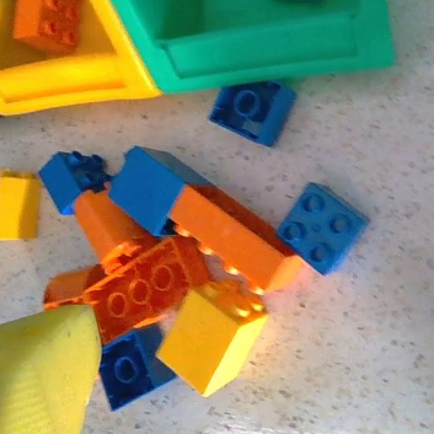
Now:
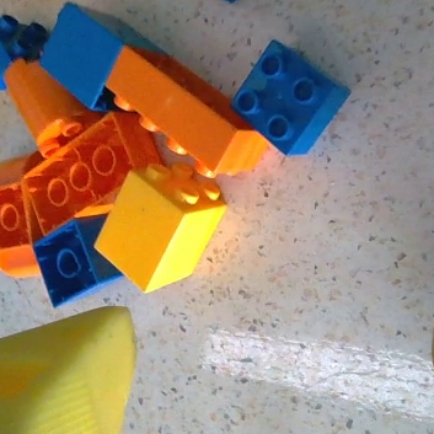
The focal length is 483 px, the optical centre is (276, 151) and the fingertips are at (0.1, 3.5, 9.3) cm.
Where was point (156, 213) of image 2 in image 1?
[214, 325]
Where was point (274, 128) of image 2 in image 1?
[315, 254]
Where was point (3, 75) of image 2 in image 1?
[72, 203]
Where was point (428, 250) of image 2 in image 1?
out of view
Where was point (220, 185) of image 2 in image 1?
[263, 297]
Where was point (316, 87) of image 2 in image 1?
[348, 222]
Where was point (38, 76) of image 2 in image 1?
[104, 205]
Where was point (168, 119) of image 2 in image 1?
[224, 246]
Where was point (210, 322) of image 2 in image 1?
[254, 421]
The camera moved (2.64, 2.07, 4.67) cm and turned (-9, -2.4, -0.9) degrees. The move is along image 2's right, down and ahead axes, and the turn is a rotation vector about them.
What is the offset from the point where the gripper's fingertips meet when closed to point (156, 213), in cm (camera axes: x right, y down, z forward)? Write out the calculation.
Same point in image 1: (214, 325)
Lens distortion: small
Without the rotation = (214, 325) rotated by (9, 2.4, 0.9) degrees = (235, 242)
Shift in x = 235 - 156 = 79 px
Pixels from centre = 235 - 276 = -41 px
Depth = (focal length * move right - pixels from centre * move ahead) / shift = (483 * 2.64 - (-41) * 4.67) / 79 = (1275.12 - (-191.47)) / 79 = 1466.59 / 79 = 18.6 cm
Right of the camera = (x - centre x) * depth / focal length = (156 - 276) * 18.6 / 483 = -4.6 cm
Down from the camera = (y - centre y) * depth / focal length = (213 - 151) * 18.6 / 483 = 2.4 cm
From the fingertips = (right, down, depth) - fingertips = (-4.6, 2.4, 18.6) - (0.1, 3.5, 9.3) = (-4.7, -1.1, 9.3) cm
Between the fingers? no
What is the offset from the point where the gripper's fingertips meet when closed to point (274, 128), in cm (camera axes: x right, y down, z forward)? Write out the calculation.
Same point in image 1: (315, 254)
Lens distortion: small
Without the rotation = (315, 254) rotated by (9, 2.4, 0.9) degrees = (333, 178)
Shift in x = 333 - 274 = 59 px
Pixels from centre = 333 - 276 = 57 px
Depth = (focal length * move right - pixels from centre * move ahead) / shift = (483 * 2.64 - 57 * 4.67) / 59 = (1275.12 - 266.19) / 59 = 1008.93 / 59 = 17.1 cm
Right of the camera = (x - centre x) * depth / focal length = (274 - 276) * 17.1 / 483 = -0.1 cm
Down from the camera = (y - centre y) * depth / focal length = (128 - 151) * 17.1 / 483 = -0.8 cm
From the fingertips = (right, down, depth) - fingertips = (-0.1, -0.8, 17.1) - (0.1, 3.5, 9.3) = (-0.2, -4.3, 7.8) cm
Between the fingers? no
